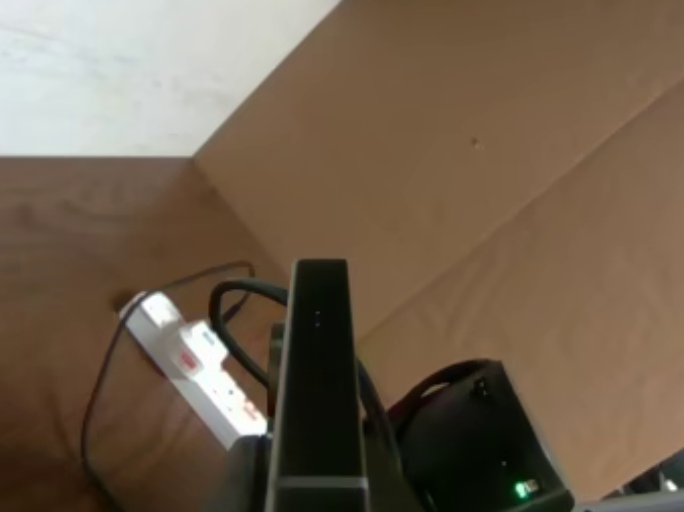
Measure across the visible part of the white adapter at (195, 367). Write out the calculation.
Physical size ≈ 6.3 cm
Edge pixels: (174, 386), (223, 344)
Size in pixels = √((223 - 174)² + (386 - 344)²) = 65 px
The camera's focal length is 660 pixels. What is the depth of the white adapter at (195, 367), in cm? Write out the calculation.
Depth = focal length · physical size / size in pixels = 660 · 6.3 / 65 = 64.0 cm
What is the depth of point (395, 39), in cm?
97.0
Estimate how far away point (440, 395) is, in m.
0.276
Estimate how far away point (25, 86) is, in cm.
62.6
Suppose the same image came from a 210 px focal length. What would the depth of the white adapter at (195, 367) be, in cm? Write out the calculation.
Depth = focal length · physical size / size in pixels = 210 · 6.3 / 65 = 20.4 cm
